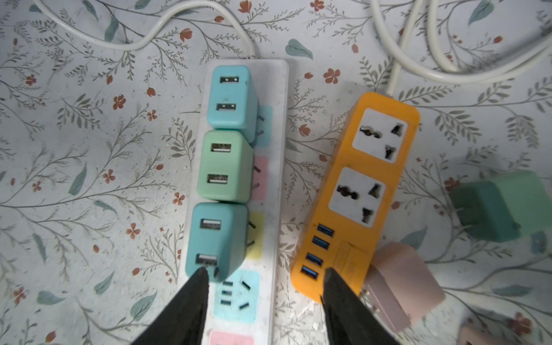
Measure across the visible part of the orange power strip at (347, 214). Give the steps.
True size ~ 15.8 cm
Edges: (316, 301), (389, 98)
Size in the image = sqrt((389 - 316)**2 + (301 - 98)**2) = 216 px
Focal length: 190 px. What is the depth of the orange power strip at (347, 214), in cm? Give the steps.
Depth = focal length * true size / size in the image = 190 * 15.8 / 216 = 13.9 cm
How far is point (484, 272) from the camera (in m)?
0.158
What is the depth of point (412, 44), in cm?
19.4
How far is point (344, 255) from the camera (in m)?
0.143
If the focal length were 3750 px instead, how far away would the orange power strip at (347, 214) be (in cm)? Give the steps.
Depth = focal length * true size / size in the image = 3750 * 15.8 / 216 = 274.3 cm
